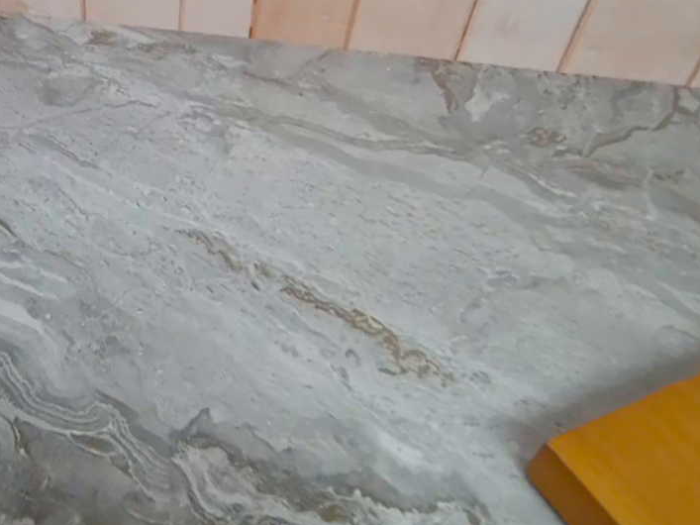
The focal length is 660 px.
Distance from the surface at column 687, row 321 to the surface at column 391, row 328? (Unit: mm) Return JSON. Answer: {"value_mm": 122}
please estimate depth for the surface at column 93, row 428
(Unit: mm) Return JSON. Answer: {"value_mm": 221}
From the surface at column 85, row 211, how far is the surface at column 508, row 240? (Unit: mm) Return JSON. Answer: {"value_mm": 192}
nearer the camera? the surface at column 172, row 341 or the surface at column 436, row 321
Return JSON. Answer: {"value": "surface at column 172, row 341"}
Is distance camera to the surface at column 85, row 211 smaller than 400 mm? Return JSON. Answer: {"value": true}
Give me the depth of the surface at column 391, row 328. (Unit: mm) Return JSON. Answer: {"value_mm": 287}
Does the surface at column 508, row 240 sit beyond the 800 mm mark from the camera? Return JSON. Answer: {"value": false}
